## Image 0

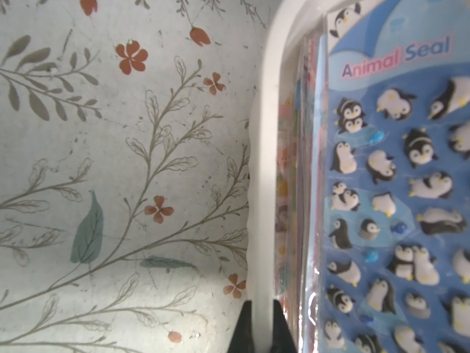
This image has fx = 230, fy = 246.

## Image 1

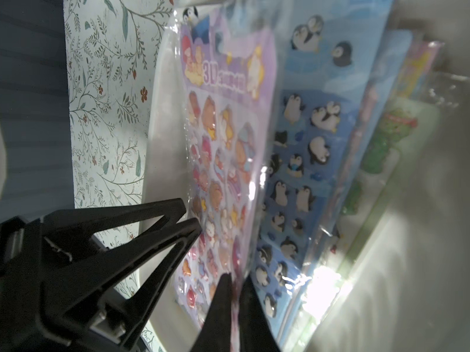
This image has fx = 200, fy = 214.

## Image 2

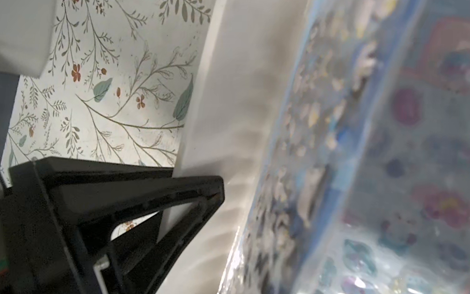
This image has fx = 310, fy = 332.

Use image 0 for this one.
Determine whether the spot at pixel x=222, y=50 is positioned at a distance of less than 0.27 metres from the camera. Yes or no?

yes

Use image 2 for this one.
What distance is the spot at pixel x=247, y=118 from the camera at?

approximately 0.157 metres

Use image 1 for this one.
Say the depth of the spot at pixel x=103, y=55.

approximately 0.296 metres

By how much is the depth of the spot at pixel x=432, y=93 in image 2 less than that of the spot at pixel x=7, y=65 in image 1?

0.282 metres

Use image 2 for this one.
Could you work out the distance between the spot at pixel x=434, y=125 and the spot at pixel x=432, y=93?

approximately 0.011 metres

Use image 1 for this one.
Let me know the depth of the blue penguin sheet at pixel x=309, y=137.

approximately 0.093 metres

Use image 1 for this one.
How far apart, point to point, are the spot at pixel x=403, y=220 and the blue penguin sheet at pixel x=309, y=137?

approximately 0.068 metres

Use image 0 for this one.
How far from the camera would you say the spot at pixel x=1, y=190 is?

approximately 0.123 metres

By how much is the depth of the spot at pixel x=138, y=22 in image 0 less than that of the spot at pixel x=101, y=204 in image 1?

0.252 metres

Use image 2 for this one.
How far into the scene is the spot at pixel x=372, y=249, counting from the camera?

approximately 0.124 metres

